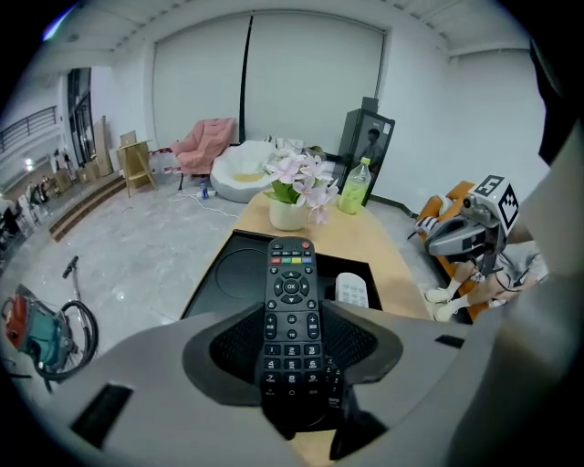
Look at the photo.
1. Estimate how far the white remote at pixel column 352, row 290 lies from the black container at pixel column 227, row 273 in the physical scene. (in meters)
~0.19 meters
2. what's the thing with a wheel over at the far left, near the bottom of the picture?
a bicycle or scooter
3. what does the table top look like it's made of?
light wood
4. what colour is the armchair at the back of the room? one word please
pink
